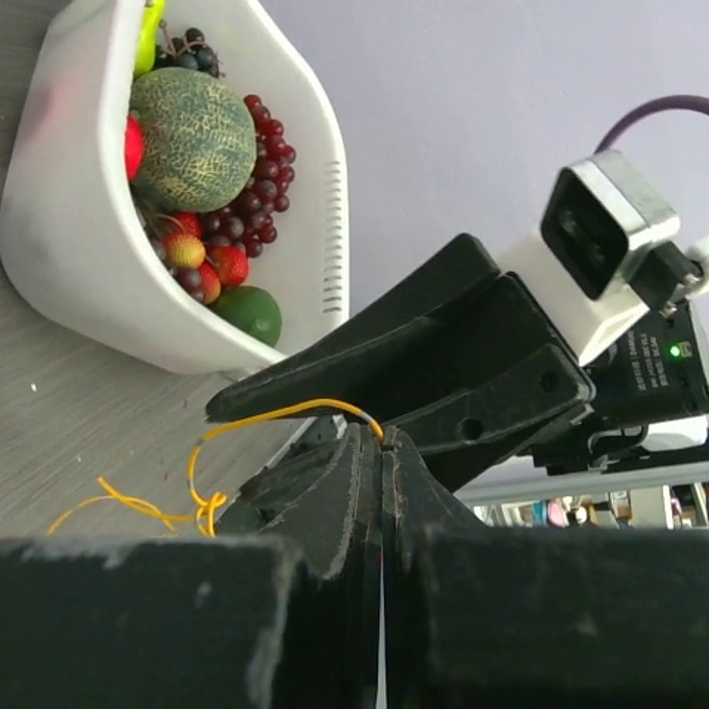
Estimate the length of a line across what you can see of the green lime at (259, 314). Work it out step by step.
Physical size ≈ 5.9 cm
Edge pixels: (224, 293), (281, 327)
Size in the image = √((281 − 224)² + (327 − 293)²) = 66 px
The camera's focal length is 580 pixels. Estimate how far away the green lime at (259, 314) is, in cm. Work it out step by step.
Depth = focal length × physical size / size in the image = 580 × 5.9 / 66 = 51.8 cm
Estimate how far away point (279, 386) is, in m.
0.209
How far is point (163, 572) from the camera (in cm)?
3.2
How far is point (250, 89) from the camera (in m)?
0.588
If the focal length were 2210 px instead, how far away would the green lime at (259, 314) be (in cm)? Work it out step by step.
Depth = focal length × physical size / size in the image = 2210 × 5.9 / 66 = 197.6 cm
